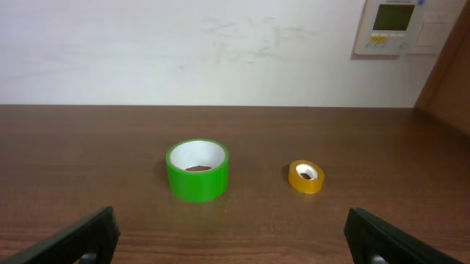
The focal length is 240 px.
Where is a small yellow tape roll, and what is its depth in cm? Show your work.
Location: (306, 177)
Endpoints: (288, 174), (323, 179)
Apparent size = sqrt((323 - 288)**2 + (179 - 174)**2) = 35 px
Physical size ~ 5.1 cm
Depth = focal length * physical size / apparent size = 240 * 5.1 / 35 = 35.0 cm
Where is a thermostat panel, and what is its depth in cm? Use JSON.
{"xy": [397, 26], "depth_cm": 55.4}
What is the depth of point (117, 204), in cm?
32.4
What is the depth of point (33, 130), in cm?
49.3
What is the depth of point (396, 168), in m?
0.41
